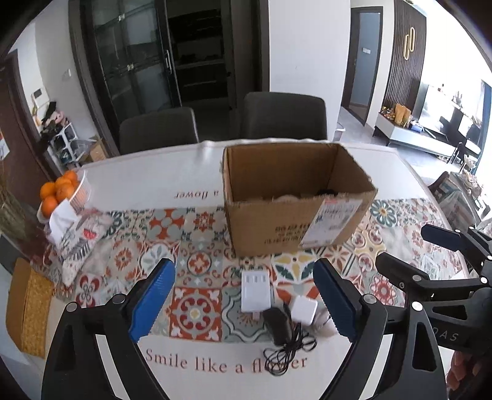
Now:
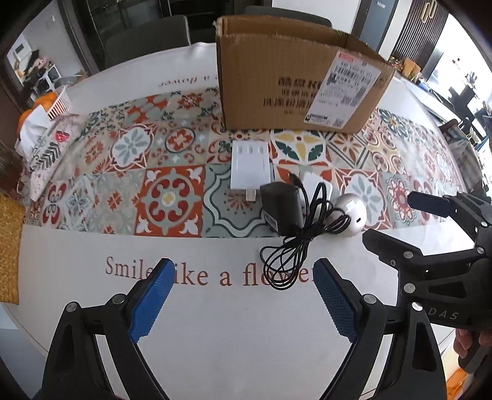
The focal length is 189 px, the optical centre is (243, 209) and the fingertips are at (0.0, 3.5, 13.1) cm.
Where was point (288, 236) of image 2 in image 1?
[281, 345]
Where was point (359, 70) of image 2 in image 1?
[342, 206]
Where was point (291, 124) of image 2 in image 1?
[288, 249]
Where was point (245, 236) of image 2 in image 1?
[253, 341]
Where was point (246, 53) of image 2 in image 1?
[249, 214]
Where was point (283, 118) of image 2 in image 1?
[281, 247]
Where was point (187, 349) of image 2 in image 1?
out of view
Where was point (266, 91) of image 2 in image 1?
[266, 235]
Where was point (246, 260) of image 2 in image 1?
[254, 356]
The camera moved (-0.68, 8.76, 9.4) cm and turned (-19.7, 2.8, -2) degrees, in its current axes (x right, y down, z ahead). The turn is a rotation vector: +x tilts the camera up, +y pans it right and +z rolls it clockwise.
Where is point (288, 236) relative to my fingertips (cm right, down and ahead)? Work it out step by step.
Same point in image 1: (281, 345)
Lens distortion: too large to triangulate
Estimated depth ≈ 17.7 cm
Right of the camera = (x − centre x) × depth / focal length = (288 − 243) × 17.7 / 189 = 4.2 cm
Down from the camera = (y − centre y) × depth / focal length = (236 − 209) × 17.7 / 189 = 2.5 cm
Offset = (right, down, depth) − fingertips = (4.2, 2.5, 17.7) − (0.0, 3.5, 13.1) = (4.2, -1.0, 4.6) cm
Between the fingers? no
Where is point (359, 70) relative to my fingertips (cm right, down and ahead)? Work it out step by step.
Same point in image 1: (342, 206)
Lens distortion: too large to triangulate
Estimated depth ≈ 15.5 cm
Right of the camera ≈ 14.4 cm
Down from the camera ≈ -17.4 cm
Offset = (right, down, depth) − fingertips = (14.4, -17.4, 15.5) − (0.0, 3.5, 13.1) = (14.4, -20.9, 2.4) cm
Between the fingers? no
